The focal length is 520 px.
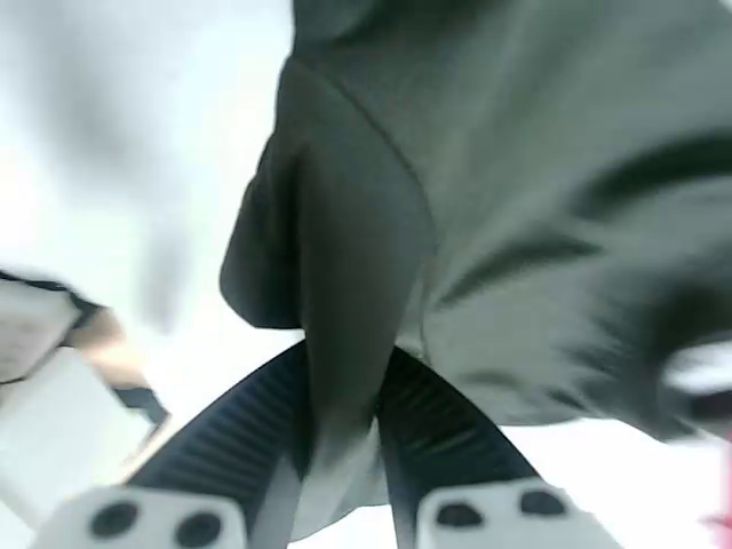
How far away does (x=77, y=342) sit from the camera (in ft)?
0.624

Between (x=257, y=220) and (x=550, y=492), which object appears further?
(x=257, y=220)

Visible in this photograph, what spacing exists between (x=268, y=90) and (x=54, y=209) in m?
0.081

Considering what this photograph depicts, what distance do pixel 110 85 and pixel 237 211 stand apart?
1.89 inches

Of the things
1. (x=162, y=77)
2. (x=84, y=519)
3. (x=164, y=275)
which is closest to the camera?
(x=84, y=519)

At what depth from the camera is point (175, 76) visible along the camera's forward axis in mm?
142

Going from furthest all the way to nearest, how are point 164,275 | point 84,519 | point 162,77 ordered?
1. point 164,275
2. point 162,77
3. point 84,519

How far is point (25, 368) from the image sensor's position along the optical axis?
181 mm

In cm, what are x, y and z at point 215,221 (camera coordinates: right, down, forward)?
(-4.5, -1.4, 16.2)

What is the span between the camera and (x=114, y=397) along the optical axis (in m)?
0.189

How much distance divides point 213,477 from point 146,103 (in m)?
0.107

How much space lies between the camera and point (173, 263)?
0.171 m

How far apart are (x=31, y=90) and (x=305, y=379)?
11.4cm

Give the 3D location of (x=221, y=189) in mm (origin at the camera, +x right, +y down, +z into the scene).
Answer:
(-42, -24, 157)

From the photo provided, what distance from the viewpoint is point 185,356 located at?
18.9cm

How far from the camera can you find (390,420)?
0.103 meters

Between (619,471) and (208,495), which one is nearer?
(208,495)

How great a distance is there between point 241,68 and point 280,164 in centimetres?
2.8

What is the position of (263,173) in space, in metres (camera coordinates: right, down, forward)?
(-0.027, -0.027, 0.146)

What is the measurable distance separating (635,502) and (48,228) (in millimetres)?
237

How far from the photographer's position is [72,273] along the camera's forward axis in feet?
0.575

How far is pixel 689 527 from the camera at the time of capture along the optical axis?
209mm

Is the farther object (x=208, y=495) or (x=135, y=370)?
(x=135, y=370)
